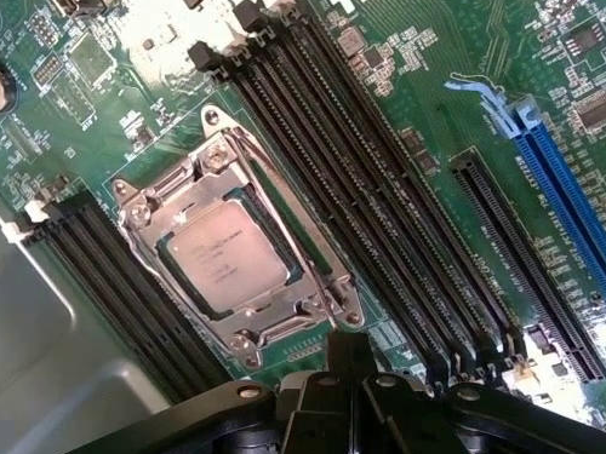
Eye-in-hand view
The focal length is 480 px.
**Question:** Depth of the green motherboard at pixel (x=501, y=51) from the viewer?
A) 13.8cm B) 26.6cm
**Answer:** A

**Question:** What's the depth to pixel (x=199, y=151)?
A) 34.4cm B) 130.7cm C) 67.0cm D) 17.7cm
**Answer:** D

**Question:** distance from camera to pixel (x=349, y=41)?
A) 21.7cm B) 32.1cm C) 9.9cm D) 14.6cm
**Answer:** D

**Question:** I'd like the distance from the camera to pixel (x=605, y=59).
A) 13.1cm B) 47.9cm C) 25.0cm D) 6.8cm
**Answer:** A

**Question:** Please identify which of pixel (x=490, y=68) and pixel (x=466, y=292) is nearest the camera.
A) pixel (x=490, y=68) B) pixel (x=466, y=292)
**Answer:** A

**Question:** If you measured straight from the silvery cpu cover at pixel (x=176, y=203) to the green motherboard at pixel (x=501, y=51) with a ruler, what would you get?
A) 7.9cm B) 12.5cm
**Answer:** B

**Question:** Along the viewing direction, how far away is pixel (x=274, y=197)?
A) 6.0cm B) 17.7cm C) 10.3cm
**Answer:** B

